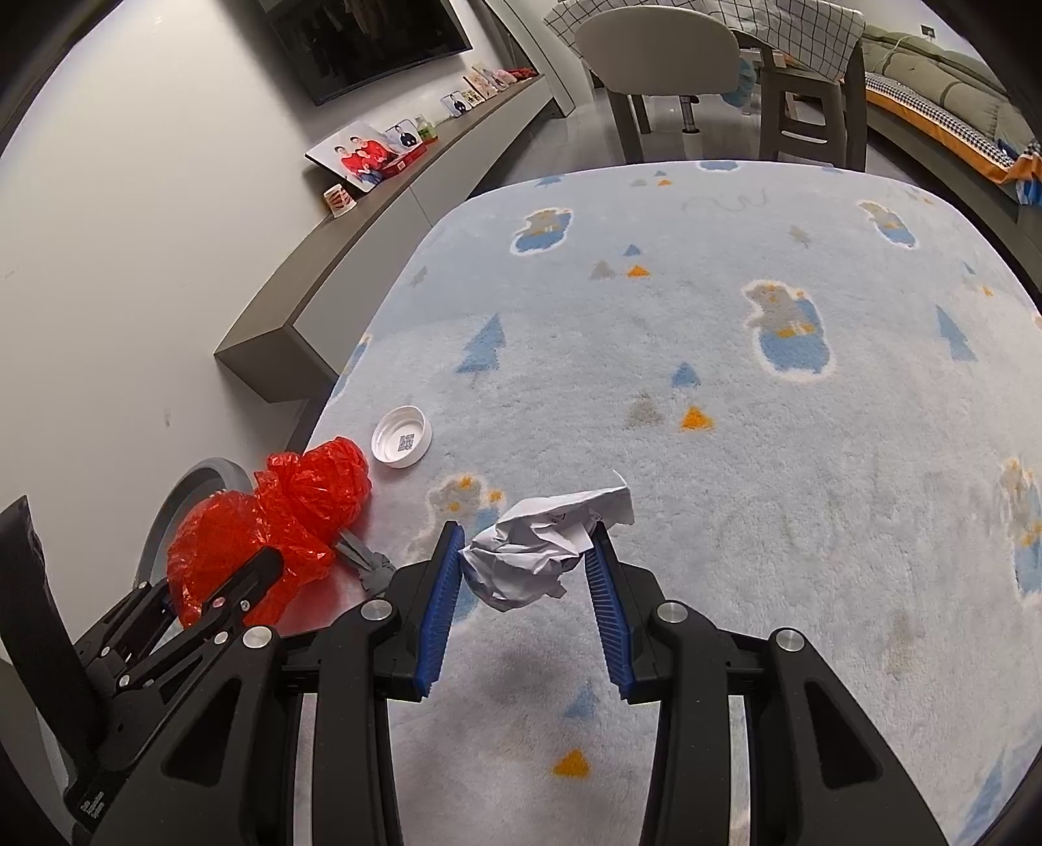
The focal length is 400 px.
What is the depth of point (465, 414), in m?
0.243
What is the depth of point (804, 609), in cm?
12.7
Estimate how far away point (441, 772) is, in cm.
13.6
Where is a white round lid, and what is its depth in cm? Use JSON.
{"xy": [403, 433], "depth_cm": 25.0}
